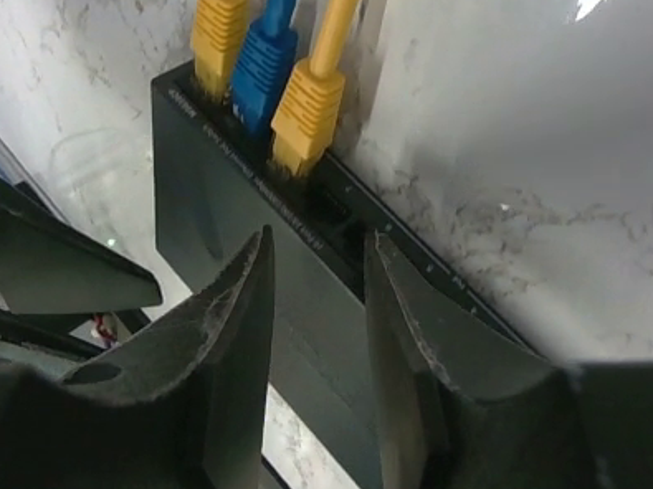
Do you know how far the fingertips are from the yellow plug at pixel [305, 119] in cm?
Close to 3.0cm.
